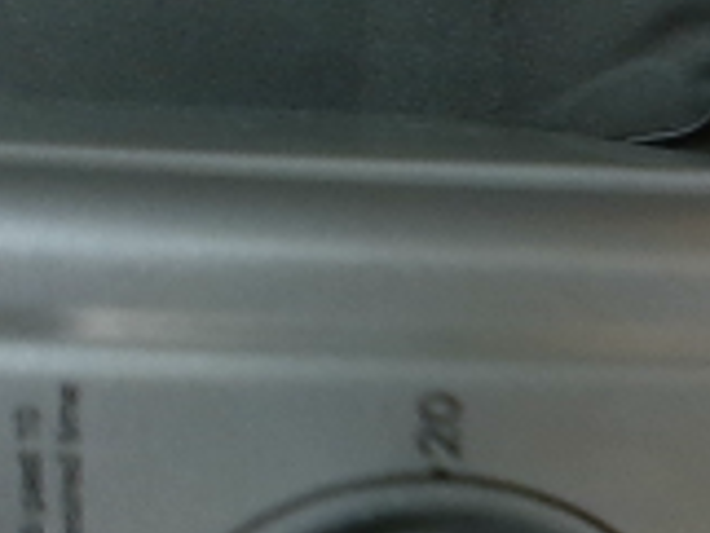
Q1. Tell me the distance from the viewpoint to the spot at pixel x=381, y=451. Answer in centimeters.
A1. Depth: 8.6 cm.

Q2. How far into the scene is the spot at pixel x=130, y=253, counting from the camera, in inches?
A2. About 3.4 in.

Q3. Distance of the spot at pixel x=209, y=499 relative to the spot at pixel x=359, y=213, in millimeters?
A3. I'd say 21 mm.

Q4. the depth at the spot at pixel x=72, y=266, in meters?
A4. Close to 0.086 m.

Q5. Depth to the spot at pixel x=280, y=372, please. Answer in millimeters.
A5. Depth: 86 mm.

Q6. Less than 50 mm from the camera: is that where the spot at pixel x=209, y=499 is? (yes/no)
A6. no

